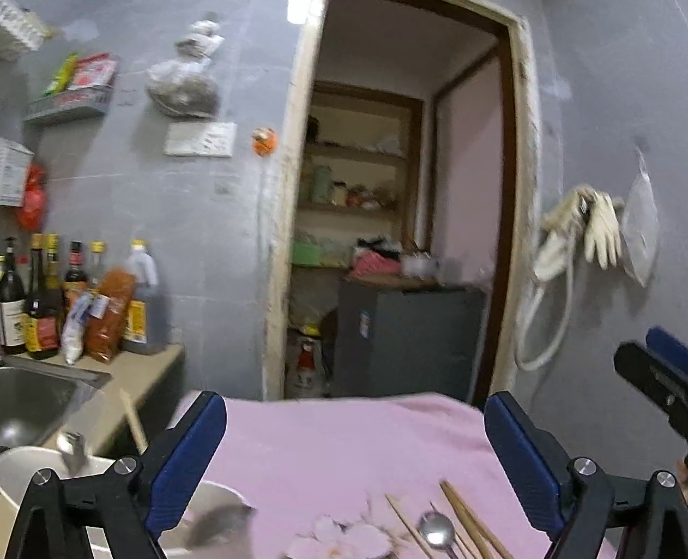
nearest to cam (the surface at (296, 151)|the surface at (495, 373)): The surface at (296, 151).
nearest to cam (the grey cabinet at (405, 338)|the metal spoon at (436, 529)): The metal spoon.
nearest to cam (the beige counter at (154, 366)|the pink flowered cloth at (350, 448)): The pink flowered cloth.
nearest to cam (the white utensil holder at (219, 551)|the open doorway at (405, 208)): The white utensil holder.
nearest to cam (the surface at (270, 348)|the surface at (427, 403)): The surface at (427, 403).
